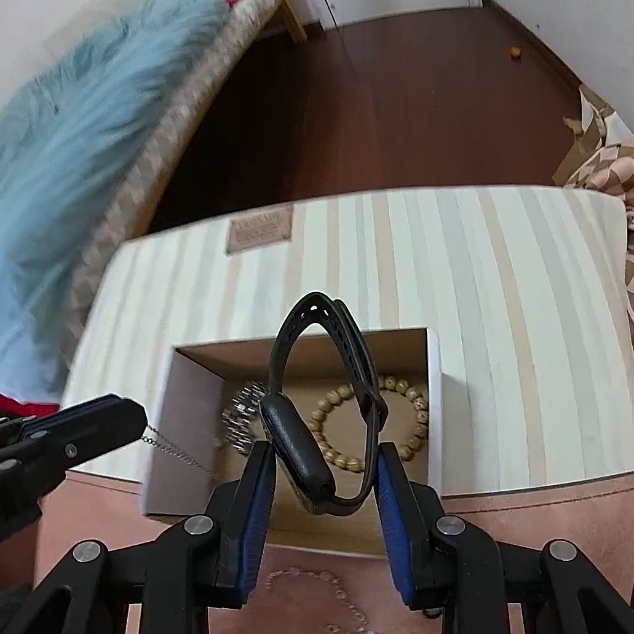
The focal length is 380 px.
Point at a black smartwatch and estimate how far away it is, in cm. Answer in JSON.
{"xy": [310, 475], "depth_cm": 10.1}
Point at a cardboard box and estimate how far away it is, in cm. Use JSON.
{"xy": [204, 377], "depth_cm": 28.2}
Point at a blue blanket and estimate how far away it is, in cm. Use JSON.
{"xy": [115, 69], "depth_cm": 58.7}
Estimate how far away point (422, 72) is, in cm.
112.0
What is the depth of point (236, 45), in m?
0.858
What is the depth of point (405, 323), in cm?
27.9
